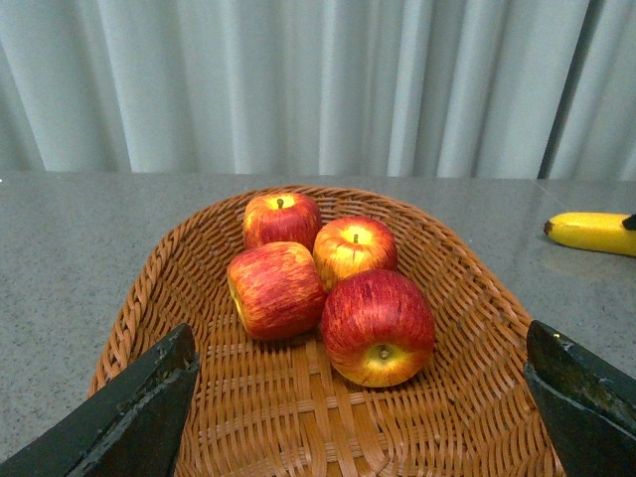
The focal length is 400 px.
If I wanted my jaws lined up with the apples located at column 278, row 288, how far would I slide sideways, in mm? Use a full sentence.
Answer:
Compared with the fingertips, the apples located at column 278, row 288 sits off to the side by 34 mm left.
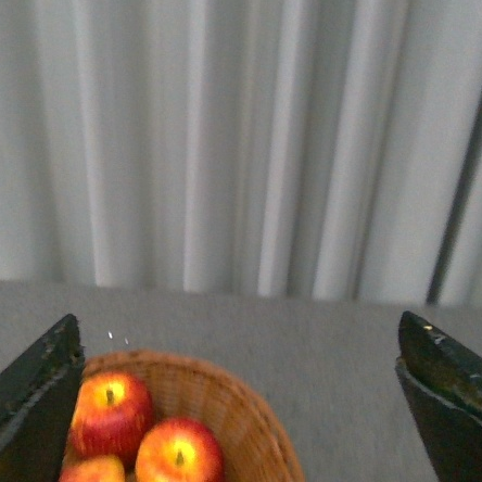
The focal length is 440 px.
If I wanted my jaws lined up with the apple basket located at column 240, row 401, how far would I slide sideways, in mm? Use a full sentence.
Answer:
Compared with the fingertips, the apple basket located at column 240, row 401 sits off to the side by 34 mm right.
